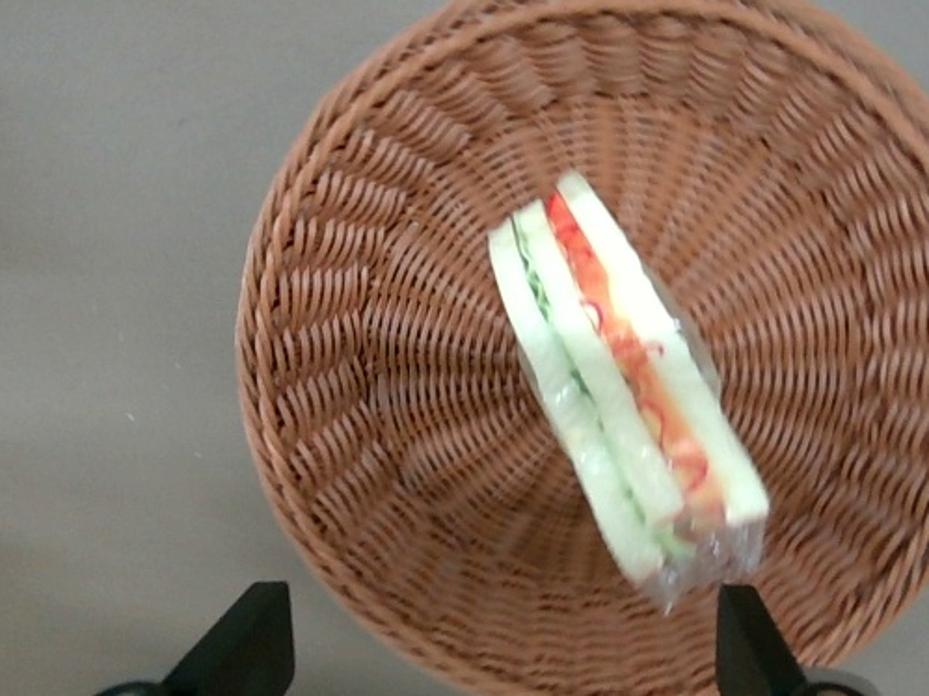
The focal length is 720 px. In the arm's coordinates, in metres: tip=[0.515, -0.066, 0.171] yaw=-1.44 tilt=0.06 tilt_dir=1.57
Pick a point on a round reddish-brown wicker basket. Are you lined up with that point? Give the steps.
Round reddish-brown wicker basket: pixel (775, 168)
Spot straight below the gripper: (554, 430)
Error right in the picture ≈ 0.091 m
Error up in the picture ≈ 0.109 m
Picture right, in the arm's axes = (cos(yaw), sin(yaw)) = (cos(-1.44), sin(-1.44)) = (0.130, -0.991)
Picture up, in the arm's axes = (-sin(yaw), cos(yaw)) = (0.991, 0.130)
Move = error right × picture right + error up × picture up = 0.091 × (0.130, -0.991) + 0.109 × (0.991, 0.130) = (0.120, -0.076) m
Target = tip + move = (0.515, -0.066) + (0.120, -0.076) = (0.635, -0.142) m
Length of the move = √(0.120² + (-0.076)²) = 0.142 m
Lined up (within 0.02 m)? 0.142 ≥ 0.02, so no
